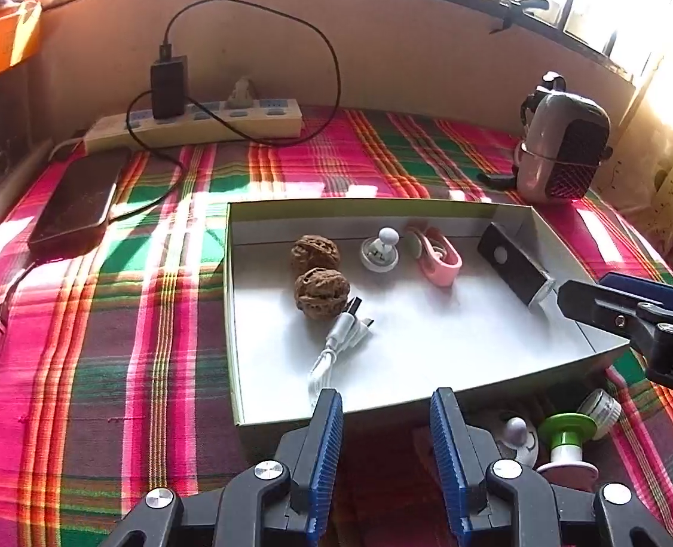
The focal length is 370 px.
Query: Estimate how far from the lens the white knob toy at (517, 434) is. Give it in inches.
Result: 5.5
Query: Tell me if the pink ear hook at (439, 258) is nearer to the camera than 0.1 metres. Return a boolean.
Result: false
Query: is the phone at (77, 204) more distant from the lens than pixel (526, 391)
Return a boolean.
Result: true
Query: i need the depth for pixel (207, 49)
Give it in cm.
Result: 40.2
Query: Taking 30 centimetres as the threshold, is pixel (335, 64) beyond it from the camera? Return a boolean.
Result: true
